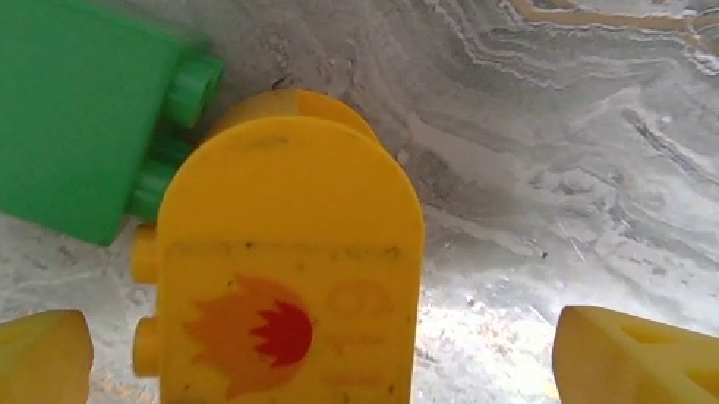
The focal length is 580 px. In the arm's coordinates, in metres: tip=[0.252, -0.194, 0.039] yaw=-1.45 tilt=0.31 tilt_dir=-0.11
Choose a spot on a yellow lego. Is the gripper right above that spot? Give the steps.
Yellow lego: pixel (284, 287)
Going straight down, the gripper lands at: (319, 342)
Error right in the image ≈ -0.006 m
Error up in the image ≈ 0.013 m
Image right, in the arm's axes = (cos(yaw), sin(yaw)) = (cos(-1.45), sin(-1.45)) = (0.121, -0.993)
Image up, in the arm's axes = (-sin(yaw), cos(yaw)) = (0.993, 0.121)
Move = error right * image right + error up * image up = -0.006 * (0.121, -0.993) + 0.013 * (0.993, 0.121) = (0.012, 0.008) m
Target = tip + move = (0.252, -0.194) + (0.012, 0.008) = (0.264, -0.186) m
Length of the move = sqrt(0.012^2 + 0.008^2) = 0.014 m
Lined up (within 0.02 m)? 0.014 < 0.02, so yes
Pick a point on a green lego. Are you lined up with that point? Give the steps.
Green lego: pixel (13, 106)
Going straight down, the gripper lands at: (319, 342)
Error right in the image ≈ -0.042 m
Error up in the image ≈ 0.039 m
Image right, in the arm's axes = (cos(yaw), sin(yaw)) = (cos(-1.45), sin(-1.45)) = (0.121, -0.993)
Image up, in the arm's axes = (-sin(yaw), cos(yaw)) = (0.993, 0.121)
Move = error right * image right + error up * image up = -0.042 * (0.121, -0.993) + 0.039 * (0.993, 0.121) = (0.034, 0.046) m
Target = tip + move = (0.252, -0.194) + (0.034, 0.046) = (0.286, -0.148) m
Length of the move = sqrt(0.034^2 + 0.046^2) = 0.057 m
Lined up (within 0.02 m)? 0.057 >= 0.02, so no
